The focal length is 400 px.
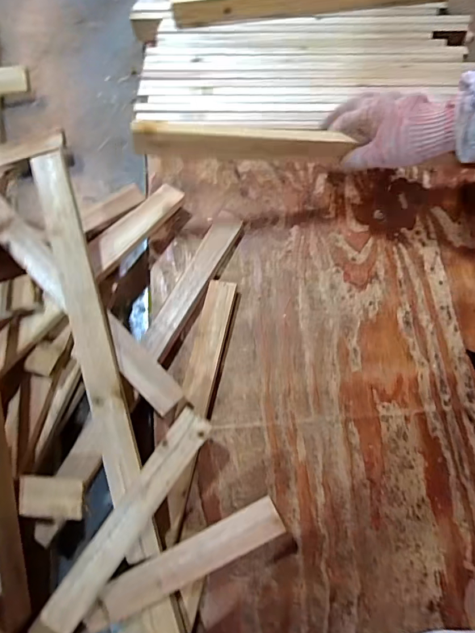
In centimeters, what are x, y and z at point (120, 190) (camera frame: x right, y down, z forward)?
(-18.4, -19.7, 63.6)

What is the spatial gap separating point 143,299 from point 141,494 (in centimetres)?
27.3

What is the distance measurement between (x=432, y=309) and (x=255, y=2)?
534mm

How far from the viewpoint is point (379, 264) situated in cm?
57.6

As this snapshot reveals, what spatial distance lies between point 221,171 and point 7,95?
42.6 centimetres

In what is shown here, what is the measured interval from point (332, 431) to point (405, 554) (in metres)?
0.157

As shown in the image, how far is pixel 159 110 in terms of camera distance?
620 millimetres

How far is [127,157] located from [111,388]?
39.9cm

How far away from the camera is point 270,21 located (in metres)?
0.650

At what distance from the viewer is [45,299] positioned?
503mm

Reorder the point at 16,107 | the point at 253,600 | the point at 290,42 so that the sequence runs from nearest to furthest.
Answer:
the point at 253,600, the point at 290,42, the point at 16,107

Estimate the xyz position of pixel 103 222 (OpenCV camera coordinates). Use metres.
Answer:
(-0.204, -0.143, 0.613)

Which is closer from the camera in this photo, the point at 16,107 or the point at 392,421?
the point at 392,421

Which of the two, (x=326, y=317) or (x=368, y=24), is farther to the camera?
(x=368, y=24)

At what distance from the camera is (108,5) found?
769mm

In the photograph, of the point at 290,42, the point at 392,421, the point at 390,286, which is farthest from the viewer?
the point at 290,42

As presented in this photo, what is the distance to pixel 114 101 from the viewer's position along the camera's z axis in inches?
27.75

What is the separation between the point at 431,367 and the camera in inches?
20.92

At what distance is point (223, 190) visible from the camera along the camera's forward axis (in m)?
0.620

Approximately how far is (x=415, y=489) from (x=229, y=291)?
33.8cm

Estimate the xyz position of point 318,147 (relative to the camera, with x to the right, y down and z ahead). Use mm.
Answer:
(100, -209, 506)

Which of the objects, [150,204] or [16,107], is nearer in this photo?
[150,204]

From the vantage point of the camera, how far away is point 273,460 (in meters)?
0.505
